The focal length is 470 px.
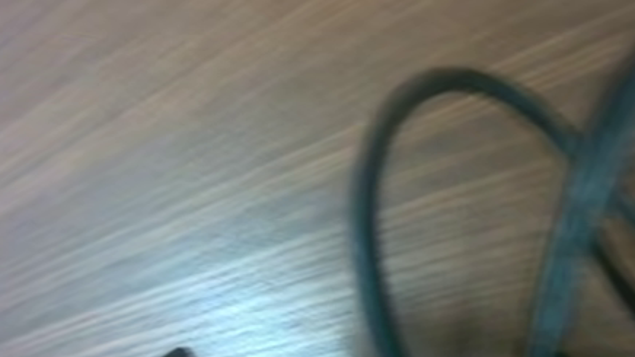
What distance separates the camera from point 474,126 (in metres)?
0.113

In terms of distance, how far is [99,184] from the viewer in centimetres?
18.4

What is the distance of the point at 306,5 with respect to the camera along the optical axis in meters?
0.149

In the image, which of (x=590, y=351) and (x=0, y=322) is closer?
(x=590, y=351)

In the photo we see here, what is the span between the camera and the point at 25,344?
190 millimetres

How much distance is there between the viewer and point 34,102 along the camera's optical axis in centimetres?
21.7

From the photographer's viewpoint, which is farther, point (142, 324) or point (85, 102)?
point (85, 102)

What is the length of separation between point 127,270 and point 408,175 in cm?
10.5

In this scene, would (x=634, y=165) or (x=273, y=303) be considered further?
(x=273, y=303)

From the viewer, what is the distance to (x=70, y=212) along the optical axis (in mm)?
190

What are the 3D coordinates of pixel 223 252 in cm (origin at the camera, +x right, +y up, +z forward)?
(-2.8, -2.3, 14.7)

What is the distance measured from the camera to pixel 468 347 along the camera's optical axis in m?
0.104

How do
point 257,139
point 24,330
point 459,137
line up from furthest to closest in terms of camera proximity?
point 24,330, point 257,139, point 459,137

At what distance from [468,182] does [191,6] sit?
120 millimetres

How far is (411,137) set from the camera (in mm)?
122

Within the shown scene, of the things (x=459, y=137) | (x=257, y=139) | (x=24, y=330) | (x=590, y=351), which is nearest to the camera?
(x=590, y=351)

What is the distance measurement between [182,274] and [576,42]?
0.129 metres

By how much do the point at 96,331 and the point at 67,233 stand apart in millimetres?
41

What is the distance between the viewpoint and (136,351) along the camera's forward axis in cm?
15.8

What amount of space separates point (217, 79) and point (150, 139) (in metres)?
0.034

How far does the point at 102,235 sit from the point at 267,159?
75 mm

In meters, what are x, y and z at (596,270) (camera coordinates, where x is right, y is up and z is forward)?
(0.059, -0.019, 0.093)

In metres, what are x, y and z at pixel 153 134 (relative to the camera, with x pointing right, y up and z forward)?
(-0.057, 0.015, 0.174)
